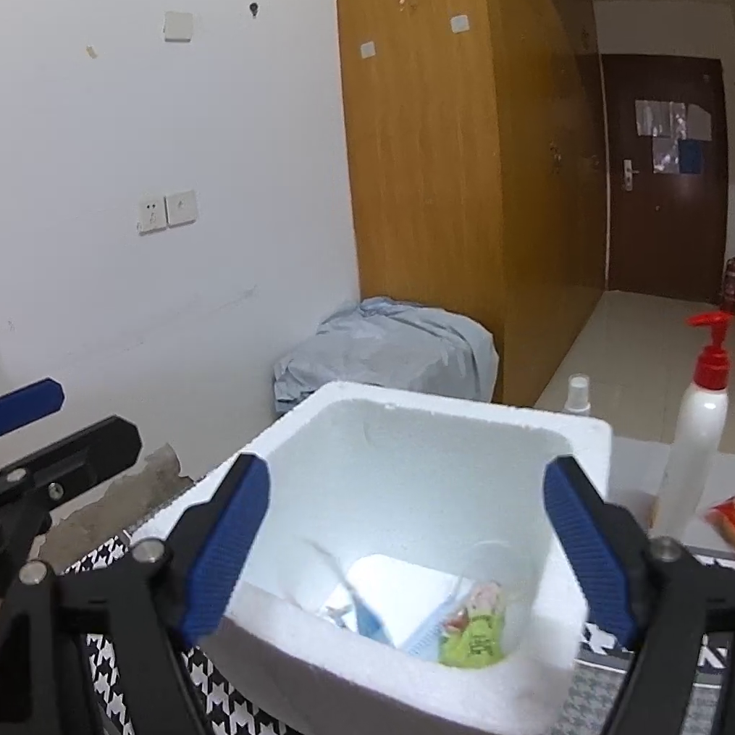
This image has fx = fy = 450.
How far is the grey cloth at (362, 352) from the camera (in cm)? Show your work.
Physical size ≈ 67.5 cm
Edges: (284, 357), (493, 345)
Size in the image = √((493 - 284)² + (357 - 345)²) = 209 px
Distance = focal length · physical size / size in the image = 450 · 67.5 / 209 = 145.3 cm
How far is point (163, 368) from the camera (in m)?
1.069
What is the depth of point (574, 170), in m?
2.160
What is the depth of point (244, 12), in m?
1.016
